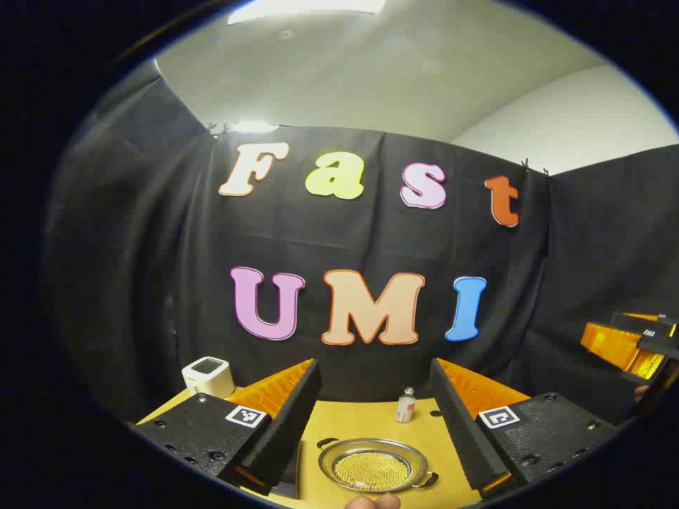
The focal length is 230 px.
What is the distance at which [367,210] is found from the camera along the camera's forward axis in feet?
2.668

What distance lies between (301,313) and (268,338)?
18.6 cm

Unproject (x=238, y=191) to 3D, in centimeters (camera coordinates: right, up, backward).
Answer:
(-45.4, 30.6, -89.0)

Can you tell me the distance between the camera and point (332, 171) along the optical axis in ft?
2.838

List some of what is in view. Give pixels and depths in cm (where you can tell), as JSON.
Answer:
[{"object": "wooden table", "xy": [369, 416], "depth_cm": 63.3}, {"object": "pot", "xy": [373, 464]}, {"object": "white box", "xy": [207, 375], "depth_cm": 59.0}, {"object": "small bottle", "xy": [404, 405], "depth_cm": 55.1}]

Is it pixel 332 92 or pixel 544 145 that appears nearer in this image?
pixel 544 145

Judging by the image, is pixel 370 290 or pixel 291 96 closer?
pixel 370 290

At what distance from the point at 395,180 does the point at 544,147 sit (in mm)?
1250

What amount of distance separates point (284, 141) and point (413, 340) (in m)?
1.105

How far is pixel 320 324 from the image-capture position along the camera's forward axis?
0.769 meters

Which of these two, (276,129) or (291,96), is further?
(291,96)

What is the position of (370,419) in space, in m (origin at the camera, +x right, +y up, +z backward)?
(0.081, -0.686, -0.614)

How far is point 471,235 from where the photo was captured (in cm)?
76.4

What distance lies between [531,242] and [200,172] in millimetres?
1640

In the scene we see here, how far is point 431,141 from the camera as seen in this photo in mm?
864

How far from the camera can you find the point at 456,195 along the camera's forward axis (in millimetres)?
797

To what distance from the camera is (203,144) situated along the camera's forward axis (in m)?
0.937

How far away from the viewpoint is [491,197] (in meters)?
0.777
